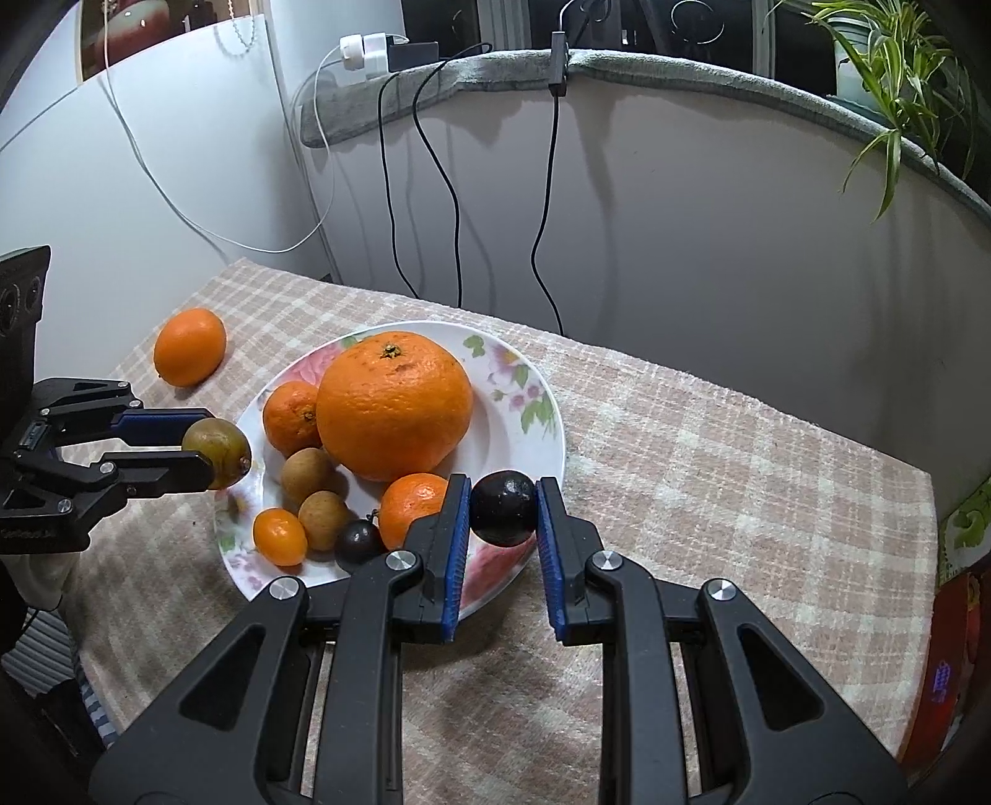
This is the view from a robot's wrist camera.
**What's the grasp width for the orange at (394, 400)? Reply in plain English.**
I'd estimate 68 millimeters.

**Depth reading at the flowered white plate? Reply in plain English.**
Estimated at 177 millimeters.

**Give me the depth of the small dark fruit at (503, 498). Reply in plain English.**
111 millimeters or so.

